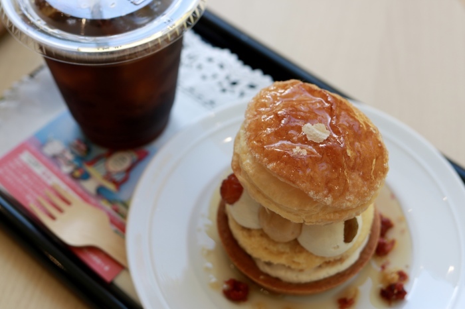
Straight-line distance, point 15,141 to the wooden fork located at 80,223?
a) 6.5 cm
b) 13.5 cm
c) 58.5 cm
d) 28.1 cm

a

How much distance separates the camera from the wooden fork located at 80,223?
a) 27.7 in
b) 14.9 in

b

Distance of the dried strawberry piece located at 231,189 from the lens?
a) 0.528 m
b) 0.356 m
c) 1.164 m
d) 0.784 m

b

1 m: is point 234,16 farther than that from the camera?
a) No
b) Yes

a

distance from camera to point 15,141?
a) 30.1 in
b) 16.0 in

b

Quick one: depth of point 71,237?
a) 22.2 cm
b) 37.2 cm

b

